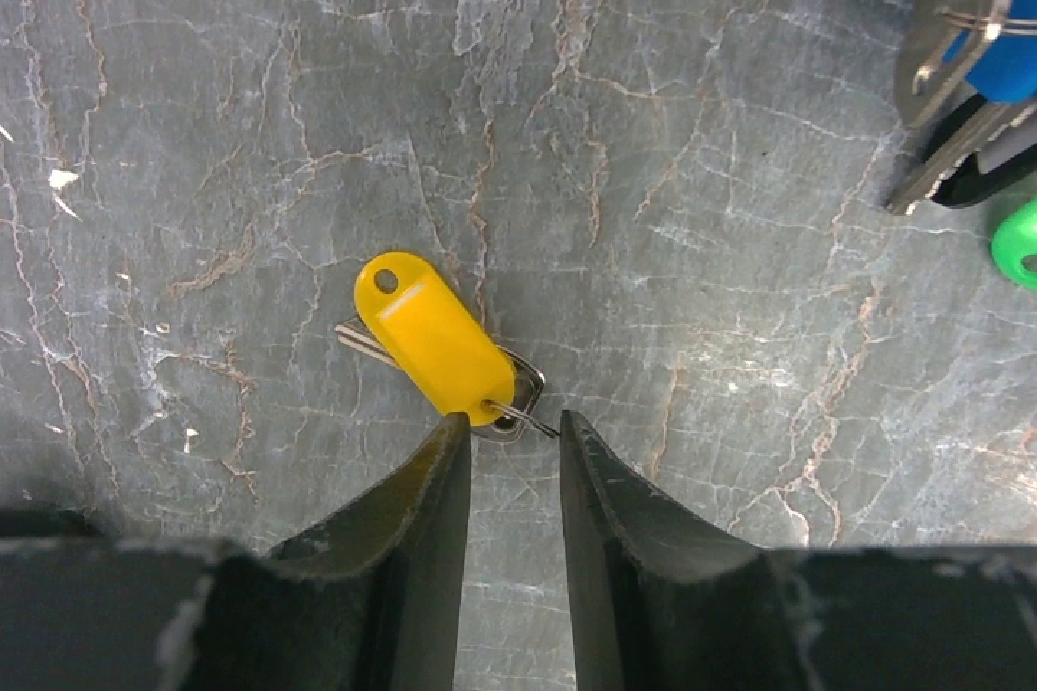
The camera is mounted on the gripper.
If the loose-looking silver key seen at 971,133 were nudged slightly to the right from the camera's view, would the loose-looking silver key seen at 971,133 and the yellow tag seen at 428,331 end up closer together or further apart? further apart
If a strip of tape covers one side edge of the picture far enough to hide the yellow tag seen at 428,331 but not the loose-looking silver key seen at 971,133, which edge is it on: right or left? left
